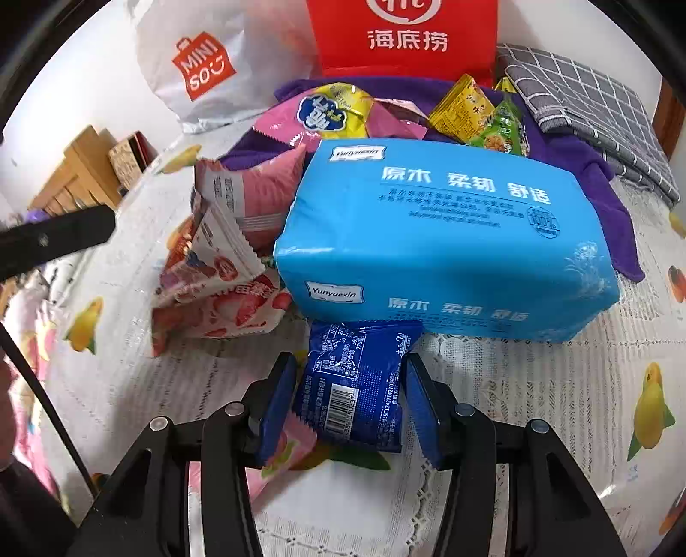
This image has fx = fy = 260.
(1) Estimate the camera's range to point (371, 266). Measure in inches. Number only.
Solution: 3.6
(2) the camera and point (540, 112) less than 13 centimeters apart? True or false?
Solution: false
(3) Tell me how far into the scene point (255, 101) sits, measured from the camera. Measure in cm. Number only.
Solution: 28.5
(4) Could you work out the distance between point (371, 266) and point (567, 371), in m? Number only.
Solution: 0.129
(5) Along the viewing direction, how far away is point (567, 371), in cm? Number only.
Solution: 10.6
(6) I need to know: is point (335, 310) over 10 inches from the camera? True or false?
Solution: false
